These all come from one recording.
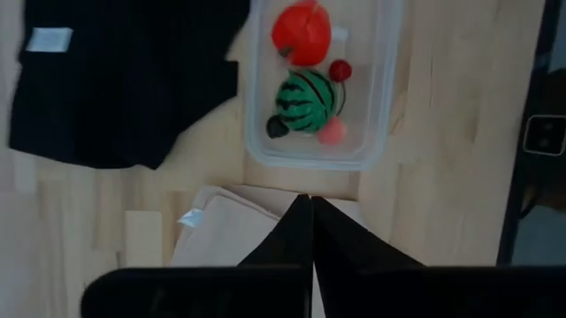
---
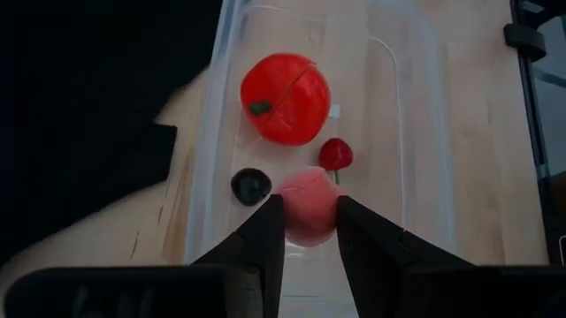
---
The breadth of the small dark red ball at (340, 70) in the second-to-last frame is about 0.02 meters.
